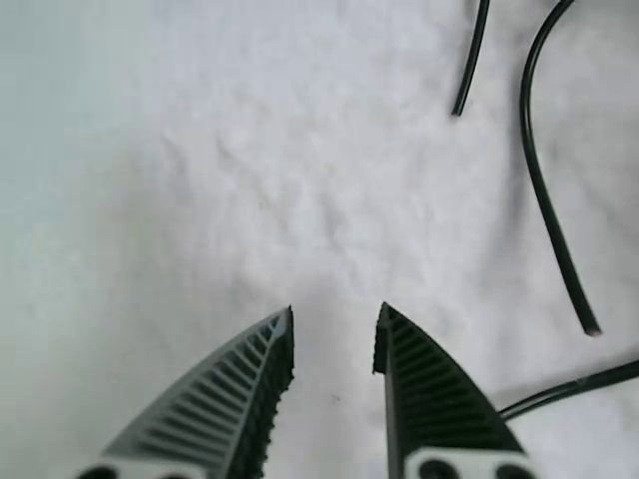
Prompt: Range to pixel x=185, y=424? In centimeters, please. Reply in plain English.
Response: Pixel x=185, y=424 lies at roughly 8.7 cm from the camera.

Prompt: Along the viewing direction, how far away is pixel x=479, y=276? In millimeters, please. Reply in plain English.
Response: From where the picture was taken, pixel x=479, y=276 is about 137 mm away.

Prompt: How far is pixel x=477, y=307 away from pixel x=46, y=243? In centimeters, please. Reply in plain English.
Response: The 3D distance between pixel x=477, y=307 and pixel x=46, y=243 comes to 15.6 cm.

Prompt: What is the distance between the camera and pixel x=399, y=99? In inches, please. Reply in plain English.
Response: From where the picture was taken, pixel x=399, y=99 is about 5.7 in away.

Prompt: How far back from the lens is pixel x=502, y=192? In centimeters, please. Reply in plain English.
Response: From the lens, pixel x=502, y=192 is about 13.6 cm away.

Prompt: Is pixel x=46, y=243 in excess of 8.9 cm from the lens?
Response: yes

